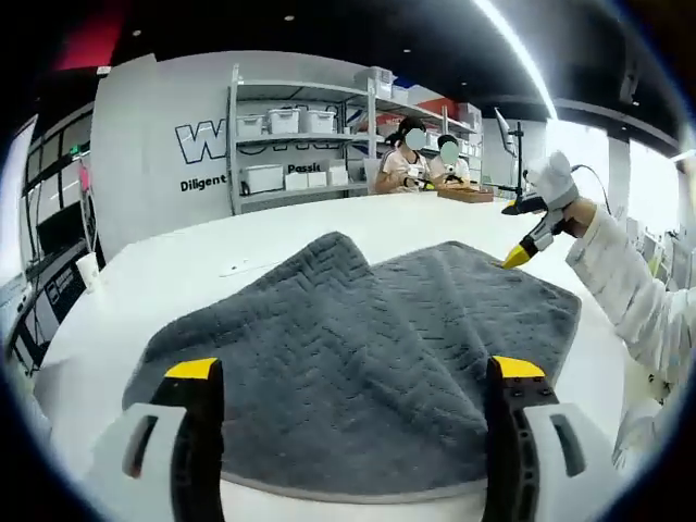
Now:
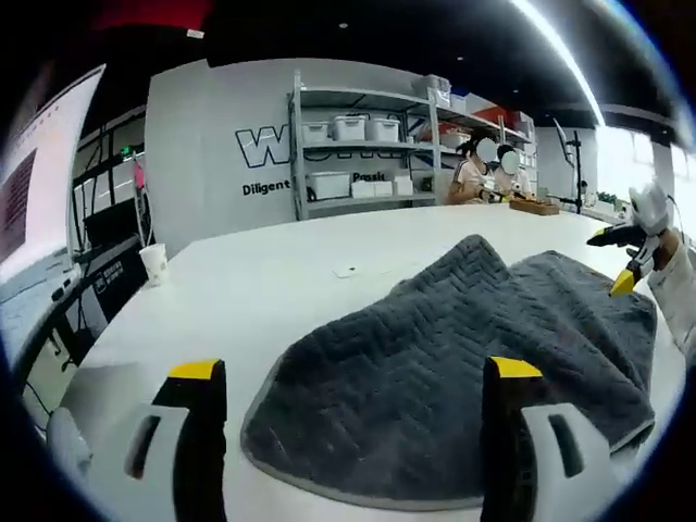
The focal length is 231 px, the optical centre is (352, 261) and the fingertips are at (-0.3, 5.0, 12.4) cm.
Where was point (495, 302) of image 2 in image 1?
[334, 302]
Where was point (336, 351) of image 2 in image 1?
[179, 341]
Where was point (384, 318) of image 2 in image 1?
[217, 314]
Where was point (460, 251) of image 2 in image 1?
[310, 250]
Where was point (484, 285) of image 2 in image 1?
[332, 283]
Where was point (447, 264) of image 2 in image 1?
[295, 263]
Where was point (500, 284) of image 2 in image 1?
[353, 282]
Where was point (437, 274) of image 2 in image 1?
[282, 273]
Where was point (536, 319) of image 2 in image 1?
[372, 321]
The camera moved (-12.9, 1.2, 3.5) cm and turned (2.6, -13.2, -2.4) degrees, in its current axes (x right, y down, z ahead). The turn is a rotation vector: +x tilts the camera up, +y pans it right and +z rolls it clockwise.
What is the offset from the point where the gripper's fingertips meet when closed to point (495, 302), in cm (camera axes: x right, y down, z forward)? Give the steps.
Match in image 1: (334, 302)
Lens distortion: too large to triangulate
Depth by eye ≈ 22.9 cm
Right of the camera ≈ 16.7 cm
Down from the camera ≈ 4.9 cm
From the fingertips = (right, down, depth) − fingertips = (16.7, 4.9, 22.9) − (-0.3, 5.0, 12.4) = (17.0, -0.1, 10.5) cm
Between the fingers? no
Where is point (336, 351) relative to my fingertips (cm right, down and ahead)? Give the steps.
Match in image 1: (179, 341)
Lens distortion: too large to triangulate
Depth by eye ≈ 18.4 cm
Right of the camera ≈ -1.3 cm
Down from the camera ≈ 7.7 cm
From the fingertips = (right, down, depth) − fingertips = (-1.3, 7.7, 18.4) − (-0.3, 5.0, 12.4) = (-1.0, 2.7, 6.0) cm
Between the fingers? no
